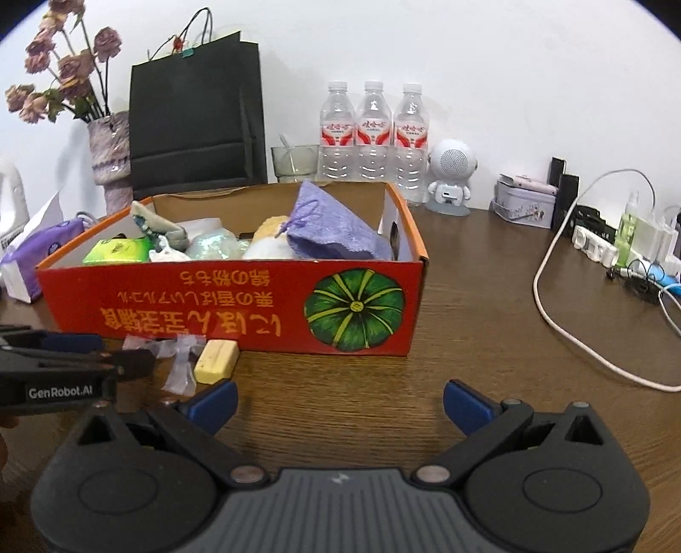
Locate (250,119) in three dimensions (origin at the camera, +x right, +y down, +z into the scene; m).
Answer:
(-0.158, -0.321, 0.460)

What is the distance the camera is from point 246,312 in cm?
19.2

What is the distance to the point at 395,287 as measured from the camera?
0.581 feet

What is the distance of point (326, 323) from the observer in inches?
7.62

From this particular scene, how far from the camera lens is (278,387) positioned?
18.7 centimetres

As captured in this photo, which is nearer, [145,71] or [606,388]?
[606,388]

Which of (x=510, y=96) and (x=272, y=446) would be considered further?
(x=510, y=96)

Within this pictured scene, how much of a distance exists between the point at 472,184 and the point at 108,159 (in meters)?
0.74

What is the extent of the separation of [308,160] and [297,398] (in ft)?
1.59

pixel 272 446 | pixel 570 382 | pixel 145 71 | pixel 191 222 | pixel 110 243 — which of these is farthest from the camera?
pixel 145 71

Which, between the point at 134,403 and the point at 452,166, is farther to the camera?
the point at 452,166

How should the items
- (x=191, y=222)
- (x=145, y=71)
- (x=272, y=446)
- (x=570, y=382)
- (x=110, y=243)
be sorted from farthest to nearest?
(x=145, y=71) > (x=191, y=222) > (x=110, y=243) > (x=570, y=382) > (x=272, y=446)

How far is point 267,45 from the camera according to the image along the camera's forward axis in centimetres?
43.7

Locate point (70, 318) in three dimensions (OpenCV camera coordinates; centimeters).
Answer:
(-24.7, 1.1, 20.8)

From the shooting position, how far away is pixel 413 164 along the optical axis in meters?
0.50

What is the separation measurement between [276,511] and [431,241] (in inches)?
15.41

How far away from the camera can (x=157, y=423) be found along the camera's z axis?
0.07 m

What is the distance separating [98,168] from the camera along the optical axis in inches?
18.35

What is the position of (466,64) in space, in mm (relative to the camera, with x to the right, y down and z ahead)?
(226, -443, 419)

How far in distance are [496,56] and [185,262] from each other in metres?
0.62

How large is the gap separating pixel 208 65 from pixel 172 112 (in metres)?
0.11

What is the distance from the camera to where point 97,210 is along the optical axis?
2.147ft

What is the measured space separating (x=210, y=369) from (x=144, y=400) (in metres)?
0.05
